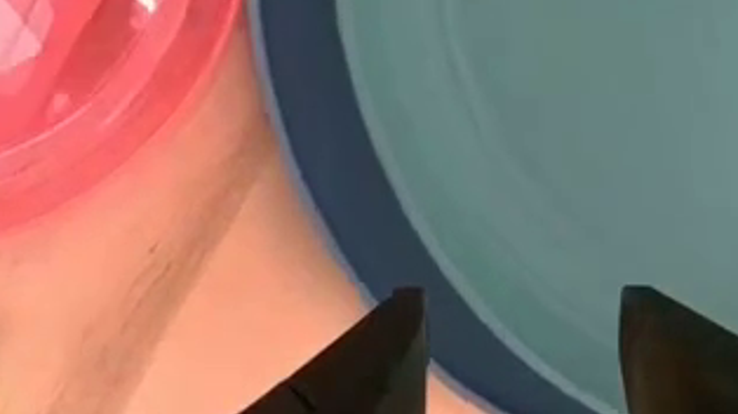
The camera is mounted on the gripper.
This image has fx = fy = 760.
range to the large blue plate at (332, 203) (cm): 18.0
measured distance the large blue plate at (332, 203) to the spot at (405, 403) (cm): 10.1
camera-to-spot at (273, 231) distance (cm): 19.6
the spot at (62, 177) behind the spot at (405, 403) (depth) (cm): 10.4
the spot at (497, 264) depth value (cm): 18.5
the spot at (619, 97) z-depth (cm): 20.1
